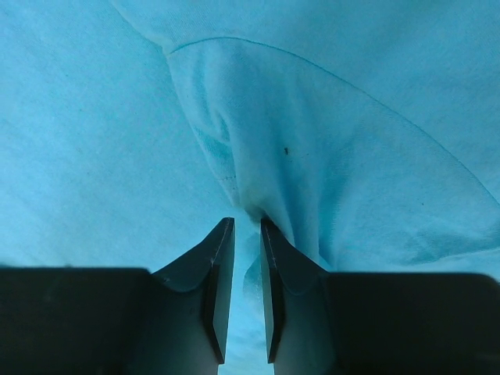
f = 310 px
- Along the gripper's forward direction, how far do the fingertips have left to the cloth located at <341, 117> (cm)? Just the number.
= 2.8
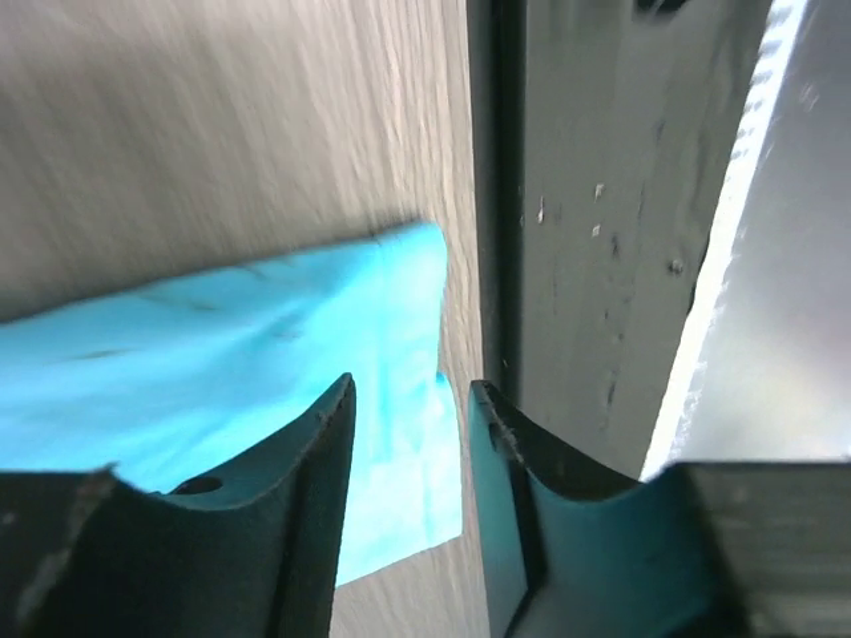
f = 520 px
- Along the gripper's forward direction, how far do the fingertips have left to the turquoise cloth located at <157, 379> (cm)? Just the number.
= 1.2
